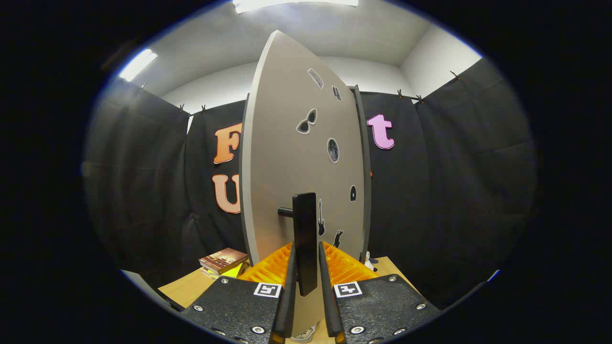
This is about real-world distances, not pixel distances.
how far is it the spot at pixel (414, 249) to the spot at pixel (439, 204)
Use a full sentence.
From the spot at pixel (414, 249) to the spot at pixel (439, 204) it is 15.7 in.
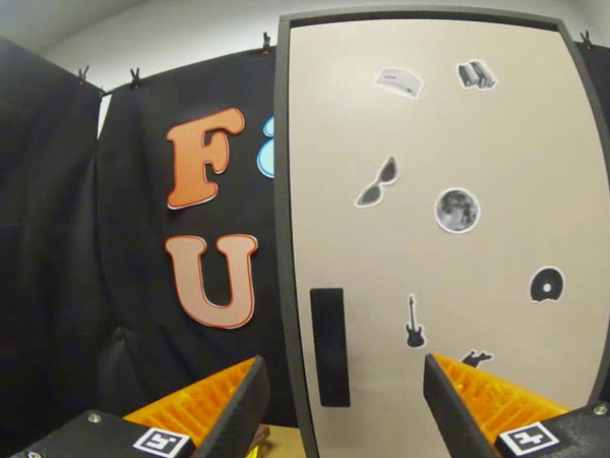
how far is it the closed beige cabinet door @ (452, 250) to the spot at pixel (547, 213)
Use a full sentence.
From the closed beige cabinet door @ (452, 250) to the spot at pixel (547, 213) it is 4.3 in.
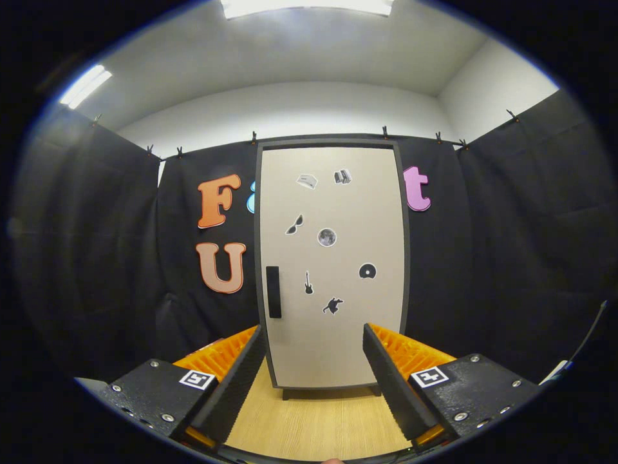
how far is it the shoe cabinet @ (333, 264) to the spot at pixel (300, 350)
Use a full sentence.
From the shoe cabinet @ (333, 264) to the spot at pixel (300, 350) it is 11.0 in.
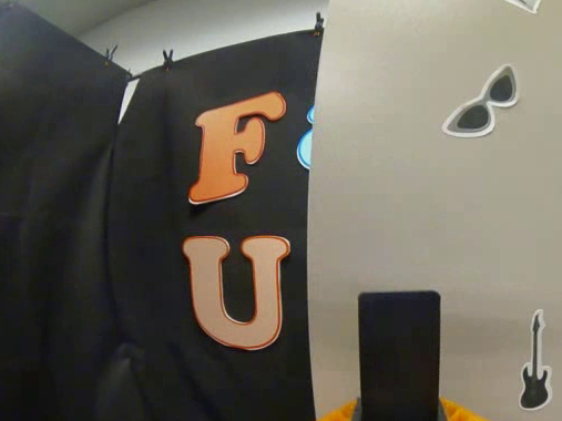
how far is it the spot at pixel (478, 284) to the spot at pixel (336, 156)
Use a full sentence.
From the spot at pixel (478, 284) to the spot at pixel (336, 156) it is 4.1 in.
